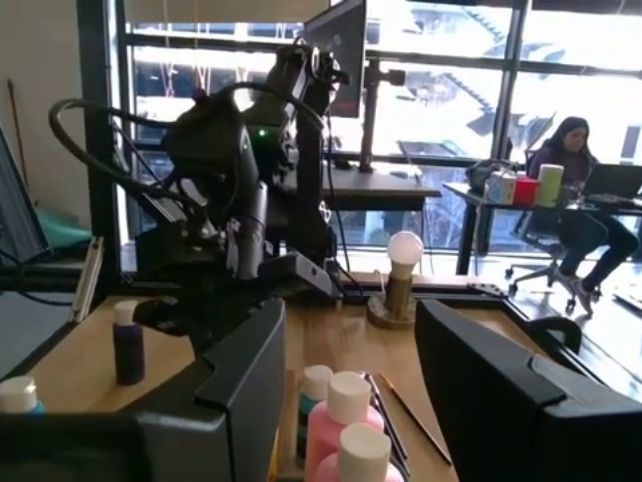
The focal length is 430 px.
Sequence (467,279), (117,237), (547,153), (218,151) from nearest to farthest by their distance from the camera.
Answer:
(218,151) < (117,237) < (467,279) < (547,153)

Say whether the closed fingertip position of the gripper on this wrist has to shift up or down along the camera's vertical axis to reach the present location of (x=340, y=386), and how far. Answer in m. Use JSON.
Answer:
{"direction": "down", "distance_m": 0.072}

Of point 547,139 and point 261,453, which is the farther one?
point 547,139

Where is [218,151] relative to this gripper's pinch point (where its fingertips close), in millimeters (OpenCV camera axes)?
(-89, -88, 228)

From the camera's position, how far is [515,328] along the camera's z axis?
74.6cm

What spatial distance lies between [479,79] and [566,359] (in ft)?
11.109

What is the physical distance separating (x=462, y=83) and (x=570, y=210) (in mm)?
1566

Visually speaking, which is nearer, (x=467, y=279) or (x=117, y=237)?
(x=117, y=237)

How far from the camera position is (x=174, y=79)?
11.765ft

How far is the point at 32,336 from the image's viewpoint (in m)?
0.642

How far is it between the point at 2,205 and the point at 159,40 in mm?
1747

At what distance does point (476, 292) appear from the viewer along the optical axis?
0.853m

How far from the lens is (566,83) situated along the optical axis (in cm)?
351.0

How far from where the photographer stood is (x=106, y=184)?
2.362 feet

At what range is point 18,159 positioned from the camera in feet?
11.088

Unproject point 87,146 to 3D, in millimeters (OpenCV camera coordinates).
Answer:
(-379, -153, 698)

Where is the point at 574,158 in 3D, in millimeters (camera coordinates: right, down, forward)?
(1501, -488, 2561)

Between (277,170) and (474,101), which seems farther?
(474,101)

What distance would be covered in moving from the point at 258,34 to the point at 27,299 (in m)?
3.254

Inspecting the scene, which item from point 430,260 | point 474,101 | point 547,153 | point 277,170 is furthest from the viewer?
point 474,101

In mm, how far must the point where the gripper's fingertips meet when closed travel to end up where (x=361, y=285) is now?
741

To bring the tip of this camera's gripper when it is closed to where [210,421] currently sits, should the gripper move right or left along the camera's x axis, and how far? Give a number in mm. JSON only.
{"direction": "left", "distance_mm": 23}

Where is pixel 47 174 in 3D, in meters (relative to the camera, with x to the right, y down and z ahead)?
(-2.198, -0.533, 3.446)

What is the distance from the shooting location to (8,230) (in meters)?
2.888

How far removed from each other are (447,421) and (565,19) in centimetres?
425.3

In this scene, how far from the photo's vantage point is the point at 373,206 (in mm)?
1245

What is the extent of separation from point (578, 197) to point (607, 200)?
0.165 meters
